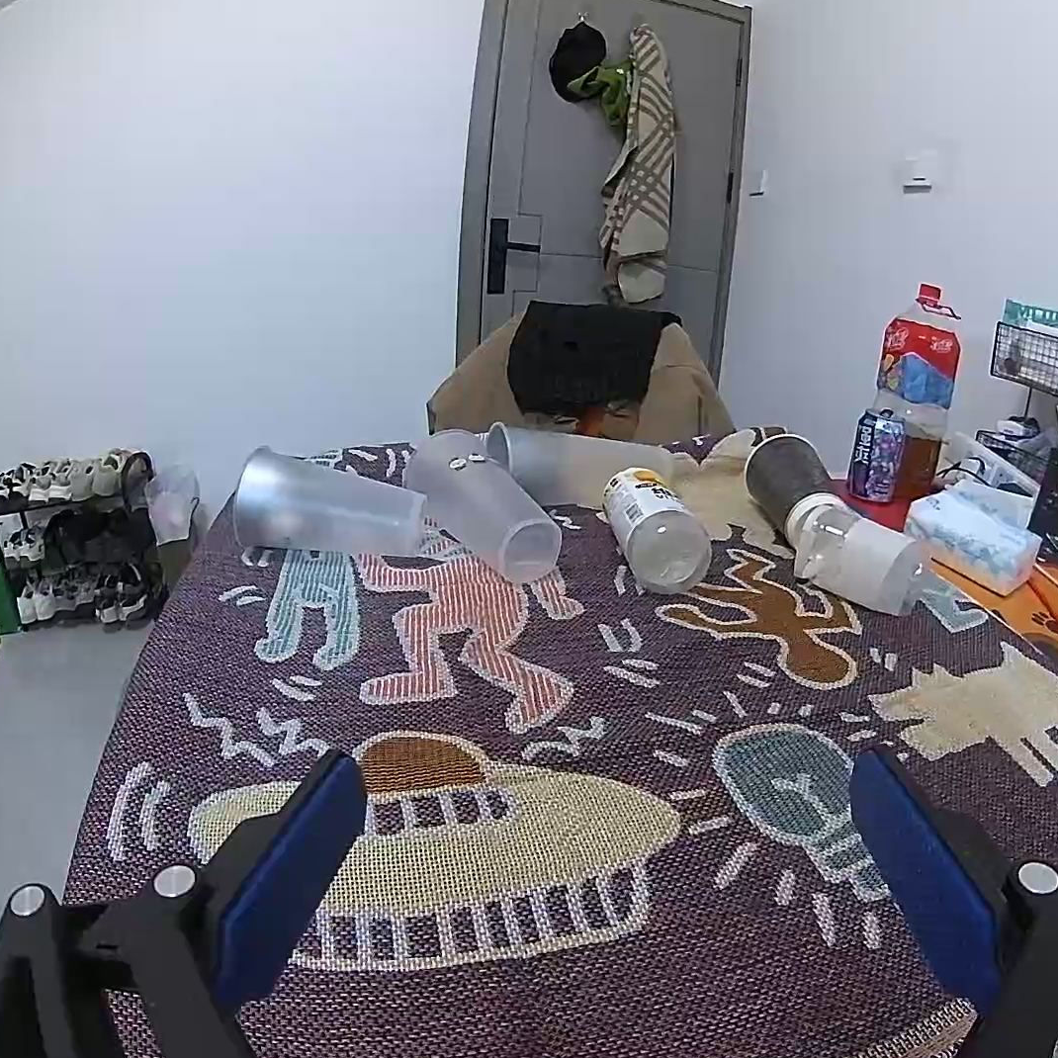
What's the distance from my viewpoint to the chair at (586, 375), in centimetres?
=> 111.2 centimetres
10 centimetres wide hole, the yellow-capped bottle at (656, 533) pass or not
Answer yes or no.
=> yes
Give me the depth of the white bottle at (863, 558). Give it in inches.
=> 17.5 inches
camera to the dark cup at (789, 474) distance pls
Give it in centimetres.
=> 56.1 centimetres
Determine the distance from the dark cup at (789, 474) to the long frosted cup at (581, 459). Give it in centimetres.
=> 20.3 centimetres
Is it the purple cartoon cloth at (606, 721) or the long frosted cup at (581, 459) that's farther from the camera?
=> the long frosted cup
